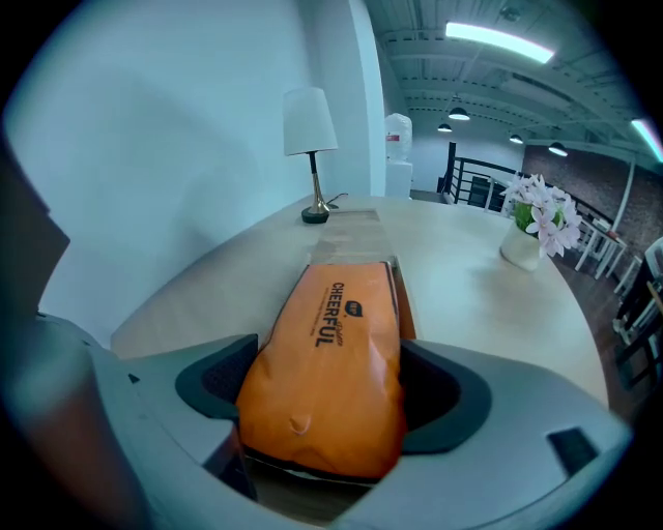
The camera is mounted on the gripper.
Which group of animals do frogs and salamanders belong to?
Frogs and salamanders are amphibians.
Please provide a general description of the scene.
A gripper is positioned around an orange package on a pale, rounded table in an indoor space. Other items stand on the table near a plain, light-coloured wall. In the background, there are ceiling lights, a dark railing and further furniture.
Pixel [453, 327]: less than 7 cm from camera? Answer in JSON.
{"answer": false}
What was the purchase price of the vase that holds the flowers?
The price of the vase cannot be determined from the photo.
Which of the container located at [347, 237] and the pack located at [333, 352] is at the greater distance from the camera? Answer in JSON.
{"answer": "container"}
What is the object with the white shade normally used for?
It is a lamp, which is normally used to provide light.
